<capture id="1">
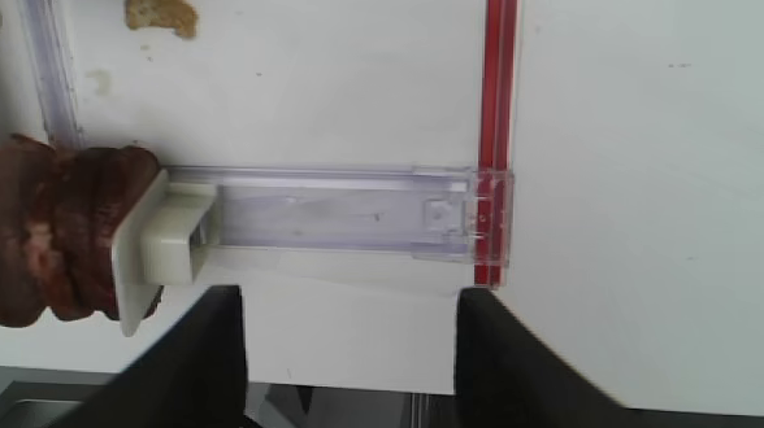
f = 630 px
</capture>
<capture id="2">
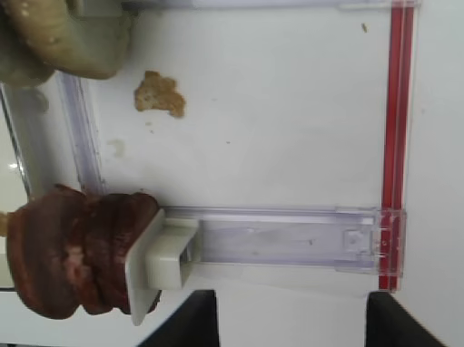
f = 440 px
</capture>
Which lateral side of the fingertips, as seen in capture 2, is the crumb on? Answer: left
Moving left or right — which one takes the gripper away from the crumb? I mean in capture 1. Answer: right
